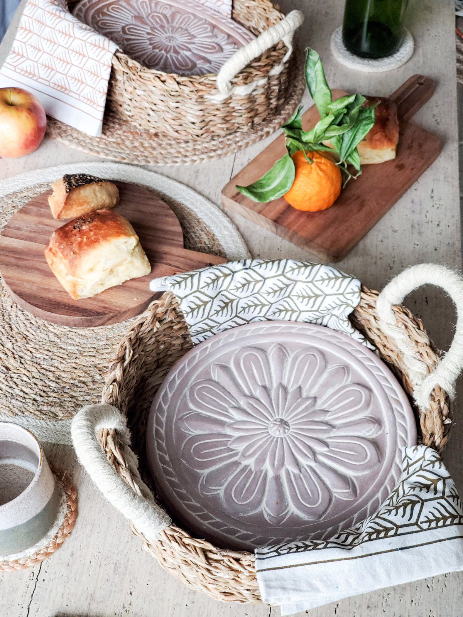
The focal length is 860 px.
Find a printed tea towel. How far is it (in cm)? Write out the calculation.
Position in the image: (264, 296)
Edge pixels: (149, 287), (359, 296)
Size in the image = sqrt((359 - 149)**2 + (296 - 287)**2) = 210 px
Real size ~ 19.2 cm
Depth = focal length * real size / size in the image = 860 * 19.2 / 210 = 78.6 cm
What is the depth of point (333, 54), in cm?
111.8
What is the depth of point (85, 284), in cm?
83.9
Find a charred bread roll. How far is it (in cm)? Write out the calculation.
Position in the image: (95, 253)
Edge pixels: (48, 262), (140, 246)
Size in the image = sqrt((140 - 48)**2 + (262 - 246)**2) = 93 px
Real size ~ 9.1 cm
Depth = focal length * real size / size in the image = 860 * 9.1 / 93 = 84.2 cm
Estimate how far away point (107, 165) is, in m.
0.98
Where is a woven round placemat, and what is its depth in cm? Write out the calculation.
Position in the image: (173, 147)
Edge pixels: (51, 136), (293, 110)
Size in the image = sqrt((293 - 51)**2 + (136 - 110)**2) = 243 px
Real size ~ 28.6 cm
Depth = focal length * real size / size in the image = 860 * 28.6 / 243 = 101.2 cm
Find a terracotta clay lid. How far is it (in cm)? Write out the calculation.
Position in the image: (277, 435)
Edge pixels: (148, 459), (411, 410)
Size in the image = sqrt((411 - 148)**2 + (459 - 410)**2) = 268 px
Real size ~ 23.8 cm
Depth = focal length * real size / size in the image = 860 * 23.8 / 268 = 76.4 cm
